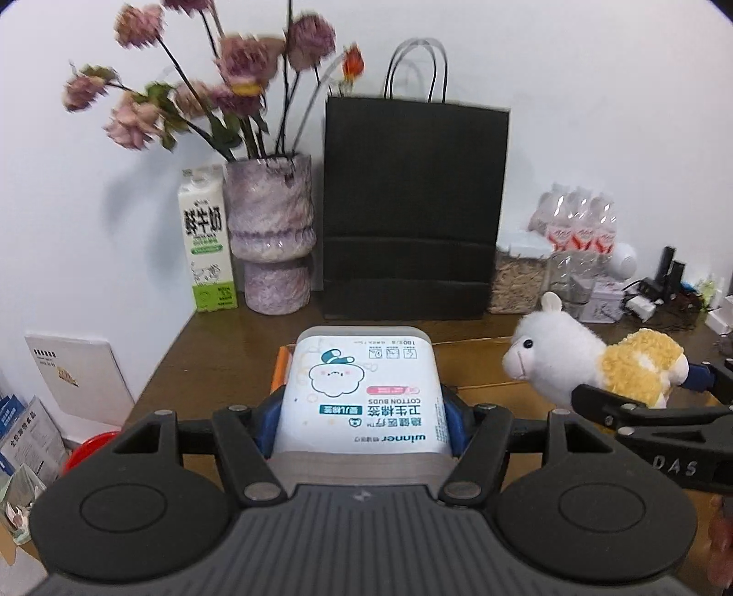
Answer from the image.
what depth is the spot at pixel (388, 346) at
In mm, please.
135 mm

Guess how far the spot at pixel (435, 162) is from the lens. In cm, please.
42.7 cm

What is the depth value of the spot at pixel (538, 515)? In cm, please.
4.7 cm

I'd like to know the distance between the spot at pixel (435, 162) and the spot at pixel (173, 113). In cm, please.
36.0 cm

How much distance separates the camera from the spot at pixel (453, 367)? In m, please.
0.372 m

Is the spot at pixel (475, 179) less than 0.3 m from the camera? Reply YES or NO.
NO

